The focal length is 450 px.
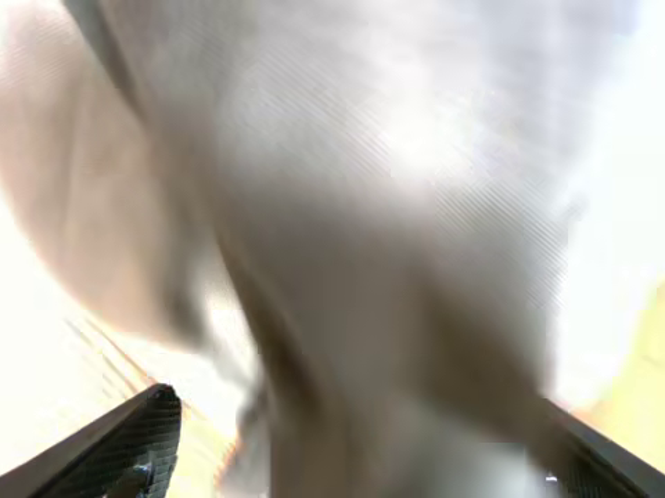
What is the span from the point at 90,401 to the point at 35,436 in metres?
0.022

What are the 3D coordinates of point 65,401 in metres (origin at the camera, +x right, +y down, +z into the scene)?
(-0.101, 0.058, 0.173)

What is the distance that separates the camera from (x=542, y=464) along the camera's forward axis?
3.16 inches

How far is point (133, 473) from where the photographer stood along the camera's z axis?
0.080 meters

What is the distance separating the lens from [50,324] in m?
0.157

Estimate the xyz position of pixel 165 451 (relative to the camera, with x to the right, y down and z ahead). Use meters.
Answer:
(-0.033, 0.040, 0.090)

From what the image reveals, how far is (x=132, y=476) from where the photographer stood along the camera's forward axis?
0.080 meters

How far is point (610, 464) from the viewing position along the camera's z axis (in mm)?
62

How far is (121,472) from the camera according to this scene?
0.074 metres

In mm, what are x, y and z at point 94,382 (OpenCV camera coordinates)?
(-92, 52, 176)

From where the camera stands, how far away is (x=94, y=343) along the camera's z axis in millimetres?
169

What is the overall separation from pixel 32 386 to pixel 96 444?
12.3 cm

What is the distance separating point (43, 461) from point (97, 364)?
12.3cm

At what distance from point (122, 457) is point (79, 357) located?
0.112m

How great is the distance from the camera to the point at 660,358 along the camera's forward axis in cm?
58.7

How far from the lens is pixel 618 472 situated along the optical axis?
60mm

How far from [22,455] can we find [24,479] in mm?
148
